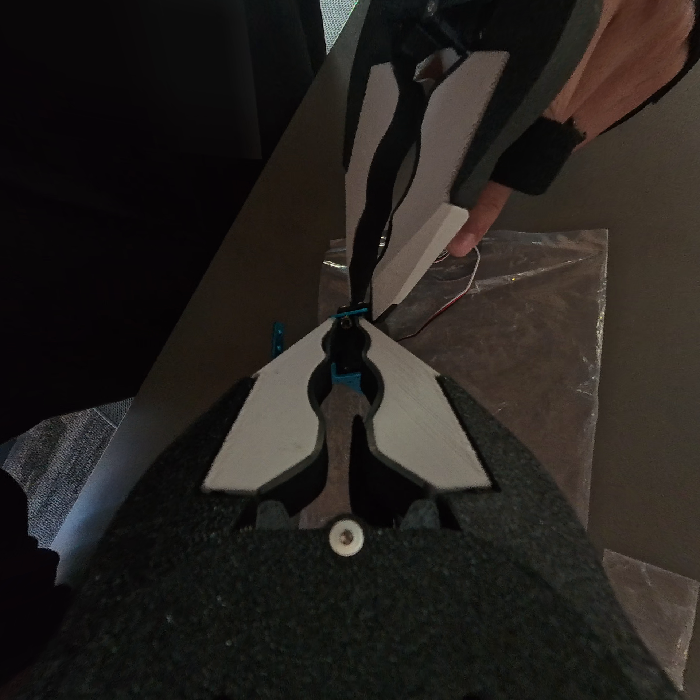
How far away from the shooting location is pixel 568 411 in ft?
0.561

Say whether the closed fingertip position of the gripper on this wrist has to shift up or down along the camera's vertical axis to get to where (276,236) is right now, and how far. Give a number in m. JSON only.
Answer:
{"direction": "up", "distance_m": 0.077}

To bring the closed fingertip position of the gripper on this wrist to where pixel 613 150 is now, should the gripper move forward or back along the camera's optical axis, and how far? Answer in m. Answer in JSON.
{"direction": "forward", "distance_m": 0.025}

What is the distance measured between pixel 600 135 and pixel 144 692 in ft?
0.948

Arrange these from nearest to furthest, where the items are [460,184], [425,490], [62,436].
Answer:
1. [425,490]
2. [460,184]
3. [62,436]

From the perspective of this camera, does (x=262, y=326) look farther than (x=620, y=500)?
Yes

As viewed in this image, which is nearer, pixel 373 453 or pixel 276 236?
pixel 373 453

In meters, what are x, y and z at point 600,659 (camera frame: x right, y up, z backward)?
(0.033, -0.041, -0.039)

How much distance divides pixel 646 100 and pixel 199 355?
0.310m

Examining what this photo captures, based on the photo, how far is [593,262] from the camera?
0.574ft

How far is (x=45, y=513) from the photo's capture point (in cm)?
131.3

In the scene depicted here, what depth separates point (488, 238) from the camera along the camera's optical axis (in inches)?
7.60

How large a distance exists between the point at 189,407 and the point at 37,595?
0.545ft

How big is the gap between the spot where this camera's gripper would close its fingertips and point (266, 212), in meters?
0.152

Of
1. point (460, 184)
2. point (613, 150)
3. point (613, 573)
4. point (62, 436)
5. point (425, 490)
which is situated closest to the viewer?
point (425, 490)

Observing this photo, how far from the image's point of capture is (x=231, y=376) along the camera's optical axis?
0.779ft

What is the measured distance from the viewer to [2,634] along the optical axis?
0.187 m

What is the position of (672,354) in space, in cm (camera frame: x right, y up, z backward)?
(17.6, -0.3, -16.0)

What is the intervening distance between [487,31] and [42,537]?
2062mm

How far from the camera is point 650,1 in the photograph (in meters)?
0.092

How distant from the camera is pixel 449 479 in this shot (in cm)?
6.5

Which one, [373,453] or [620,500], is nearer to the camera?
[373,453]

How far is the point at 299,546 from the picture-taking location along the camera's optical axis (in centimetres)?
5.0

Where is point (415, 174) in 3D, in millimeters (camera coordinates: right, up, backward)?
(25, 67, -112)

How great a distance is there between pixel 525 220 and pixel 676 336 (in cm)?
10.4

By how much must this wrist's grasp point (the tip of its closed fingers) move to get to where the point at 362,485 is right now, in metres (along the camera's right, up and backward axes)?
(0.009, -0.105, -0.042)

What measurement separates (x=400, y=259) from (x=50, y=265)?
202mm
